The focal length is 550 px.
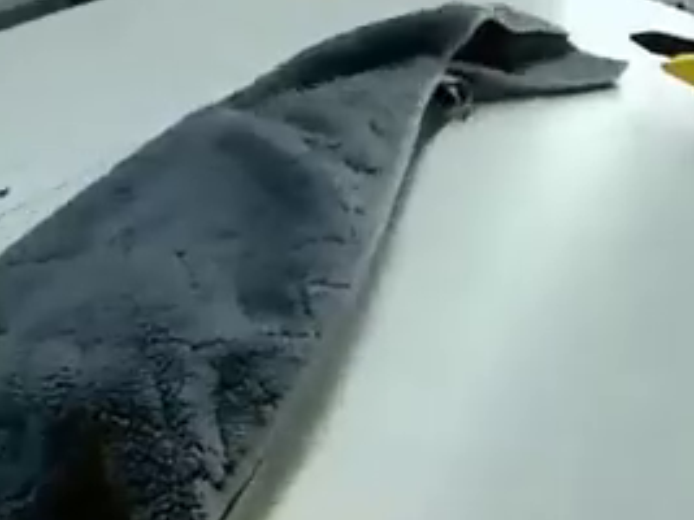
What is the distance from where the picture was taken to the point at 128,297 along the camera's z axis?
0.529ft

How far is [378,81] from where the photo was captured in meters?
0.325

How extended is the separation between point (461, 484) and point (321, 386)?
57 millimetres

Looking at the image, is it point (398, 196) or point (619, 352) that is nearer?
point (619, 352)

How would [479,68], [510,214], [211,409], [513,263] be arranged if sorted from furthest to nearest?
1. [479,68]
2. [510,214]
3. [513,263]
4. [211,409]

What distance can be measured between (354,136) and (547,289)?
0.115 meters

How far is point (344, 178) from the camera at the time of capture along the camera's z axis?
23.5 cm

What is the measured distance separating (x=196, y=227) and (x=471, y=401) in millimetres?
115

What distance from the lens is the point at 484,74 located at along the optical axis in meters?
0.416

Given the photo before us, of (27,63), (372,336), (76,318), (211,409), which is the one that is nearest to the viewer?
(211,409)

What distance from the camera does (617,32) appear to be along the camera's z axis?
78.4 centimetres

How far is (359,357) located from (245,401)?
0.071 meters

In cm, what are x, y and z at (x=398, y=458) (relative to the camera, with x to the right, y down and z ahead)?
(1.8, 5.8, 15.9)

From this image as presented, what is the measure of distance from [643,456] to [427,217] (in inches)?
5.89

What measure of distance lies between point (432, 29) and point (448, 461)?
312 mm

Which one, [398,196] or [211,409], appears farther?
[398,196]

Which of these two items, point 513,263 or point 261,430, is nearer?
point 261,430

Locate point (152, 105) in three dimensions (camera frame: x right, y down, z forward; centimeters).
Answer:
(-13.9, -11.8, 38.3)

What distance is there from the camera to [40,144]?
33.2 cm

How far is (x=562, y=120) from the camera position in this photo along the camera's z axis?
397 millimetres

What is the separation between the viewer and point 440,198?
283 millimetres

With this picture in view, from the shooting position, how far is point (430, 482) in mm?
153

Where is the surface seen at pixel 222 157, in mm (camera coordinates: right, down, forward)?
(-45, -39, 200)
